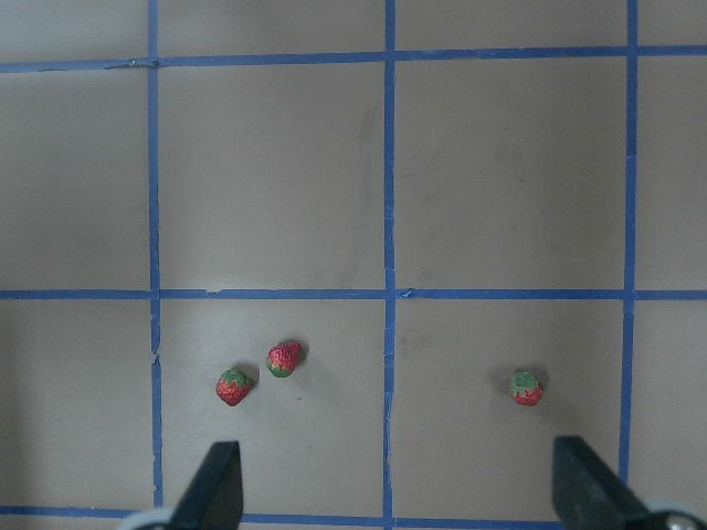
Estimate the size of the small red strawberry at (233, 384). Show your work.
Actual size: about 3.2 cm
Edge pixels: (220, 398), (244, 374)
Size in the image = sqrt((244 - 220)^2 + (398 - 374)^2) = 34 px
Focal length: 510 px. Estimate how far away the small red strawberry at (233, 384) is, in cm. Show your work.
Depth = focal length * actual size / size in the image = 510 * 3.2 / 34 = 48.0 cm
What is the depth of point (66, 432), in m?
0.54
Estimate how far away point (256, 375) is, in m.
0.53
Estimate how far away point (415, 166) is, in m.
0.52
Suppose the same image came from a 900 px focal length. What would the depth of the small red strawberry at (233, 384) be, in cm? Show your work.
Depth = focal length * actual size / size in the image = 900 * 3.2 / 34 = 84.7 cm
